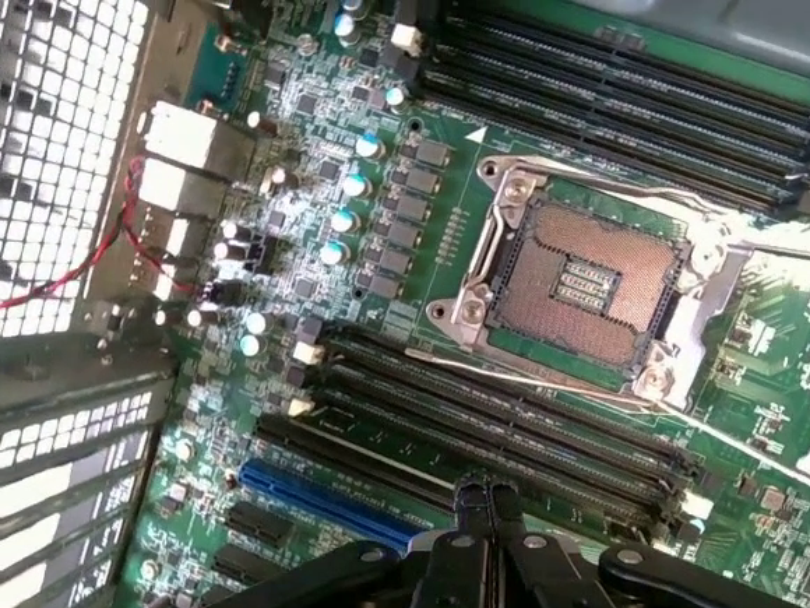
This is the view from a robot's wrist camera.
I'm curious how wide the bare processor socket is.
For the bare processor socket, the width is 6.1 cm.
Compute the depth of the bare processor socket in camera coordinates.
In this image, the depth of the bare processor socket is roughly 20.2 cm.
